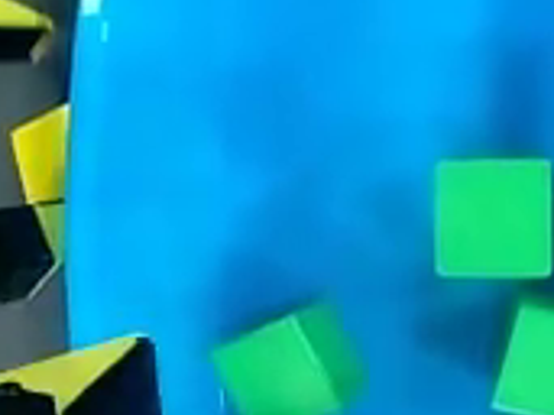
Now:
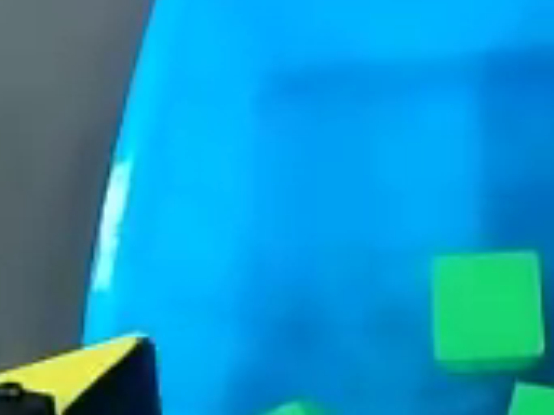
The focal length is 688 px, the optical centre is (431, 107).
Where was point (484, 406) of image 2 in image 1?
[487, 305]
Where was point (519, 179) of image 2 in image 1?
[535, 51]
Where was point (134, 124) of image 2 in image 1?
[89, 32]
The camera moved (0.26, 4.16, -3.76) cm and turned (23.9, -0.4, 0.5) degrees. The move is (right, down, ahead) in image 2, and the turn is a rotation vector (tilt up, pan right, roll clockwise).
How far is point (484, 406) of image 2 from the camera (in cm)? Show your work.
Match in image 1: (487, 305)
Lens distortion: too large to triangulate
Estimated depth ≈ 19.2 cm
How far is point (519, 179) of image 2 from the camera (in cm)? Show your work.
Match in image 1: (535, 51)
Lens distortion: small
Without the rotation = (535, 51) rotated by (-23.9, 0.4, -0.5) degrees = (547, 346)
Shift in y = 346 − 179 = 167 px
Pixels from centre = 346 − 107 = 239 px
Depth = (focal length × move down − pixels from centre × move ahead) / shift = (688 × 4.16 − 239 × (-3.76)) / 167 = (2862.08 − (-898.64)) / 167 = 3760.72 / 167 = 22.5 cm
